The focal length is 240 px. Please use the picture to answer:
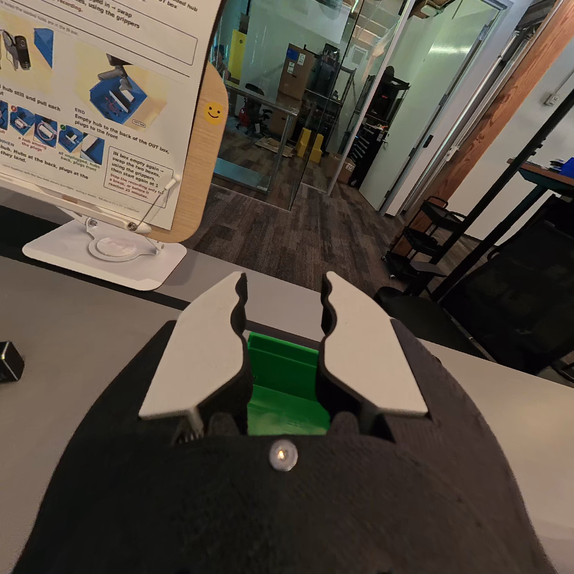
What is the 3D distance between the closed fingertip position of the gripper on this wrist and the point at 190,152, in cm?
27.5

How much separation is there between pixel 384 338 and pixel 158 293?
0.441 meters

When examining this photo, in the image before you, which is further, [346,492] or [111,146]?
[111,146]

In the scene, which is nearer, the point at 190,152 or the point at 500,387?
the point at 190,152

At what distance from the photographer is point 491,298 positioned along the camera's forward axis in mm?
1134

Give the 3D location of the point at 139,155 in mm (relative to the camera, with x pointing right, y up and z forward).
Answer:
(-193, 173, 316)

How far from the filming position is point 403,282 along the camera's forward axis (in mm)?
2368

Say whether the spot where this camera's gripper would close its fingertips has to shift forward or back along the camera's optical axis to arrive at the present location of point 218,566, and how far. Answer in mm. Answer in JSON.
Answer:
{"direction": "back", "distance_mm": 108}

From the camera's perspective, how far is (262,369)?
0.348 metres

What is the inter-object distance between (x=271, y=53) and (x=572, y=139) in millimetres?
5175

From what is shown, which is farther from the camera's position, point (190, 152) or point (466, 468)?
point (190, 152)

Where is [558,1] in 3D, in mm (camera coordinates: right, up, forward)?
(1918, 2013, 1701)

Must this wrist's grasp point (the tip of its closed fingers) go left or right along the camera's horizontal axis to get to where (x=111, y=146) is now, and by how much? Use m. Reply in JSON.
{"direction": "left", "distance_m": 0.226}

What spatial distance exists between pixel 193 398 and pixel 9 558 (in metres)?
0.303

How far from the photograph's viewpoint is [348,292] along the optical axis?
108 mm

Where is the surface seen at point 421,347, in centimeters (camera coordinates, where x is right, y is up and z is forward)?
(4.5, -2.0, 8.1)

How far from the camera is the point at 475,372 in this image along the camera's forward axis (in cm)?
62.2

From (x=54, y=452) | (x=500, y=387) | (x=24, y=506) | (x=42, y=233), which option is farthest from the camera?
(x=500, y=387)

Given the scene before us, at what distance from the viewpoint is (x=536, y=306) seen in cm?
100.7

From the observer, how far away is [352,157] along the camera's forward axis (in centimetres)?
486.1

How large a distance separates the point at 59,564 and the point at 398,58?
19.535 feet

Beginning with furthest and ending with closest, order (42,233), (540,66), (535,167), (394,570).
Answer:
(540,66), (535,167), (42,233), (394,570)

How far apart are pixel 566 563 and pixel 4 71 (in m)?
1.005

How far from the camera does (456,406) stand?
63 millimetres

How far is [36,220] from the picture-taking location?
0.464 meters

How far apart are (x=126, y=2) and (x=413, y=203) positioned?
15.092 ft

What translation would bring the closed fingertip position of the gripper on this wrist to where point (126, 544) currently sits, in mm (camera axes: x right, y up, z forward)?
(-25, -49, -106)
